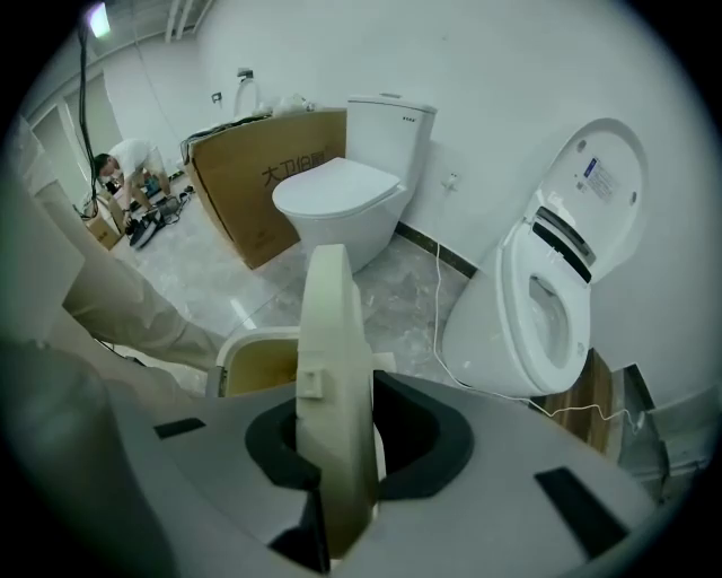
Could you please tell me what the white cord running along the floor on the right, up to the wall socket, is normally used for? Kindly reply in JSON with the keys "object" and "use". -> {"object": "power cord", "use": "supplying electricity to an appliance"}
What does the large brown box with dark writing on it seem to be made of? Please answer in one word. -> Cardboard
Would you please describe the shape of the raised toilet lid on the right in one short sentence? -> The raised lid is a rounded oval.
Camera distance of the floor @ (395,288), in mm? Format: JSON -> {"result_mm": 820}
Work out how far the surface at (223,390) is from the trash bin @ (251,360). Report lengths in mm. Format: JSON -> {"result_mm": 80}
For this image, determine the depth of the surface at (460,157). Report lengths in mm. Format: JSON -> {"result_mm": 552}
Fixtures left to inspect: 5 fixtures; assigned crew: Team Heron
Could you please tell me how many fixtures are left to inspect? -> 5 fixtures
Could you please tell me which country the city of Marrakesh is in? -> Morocco
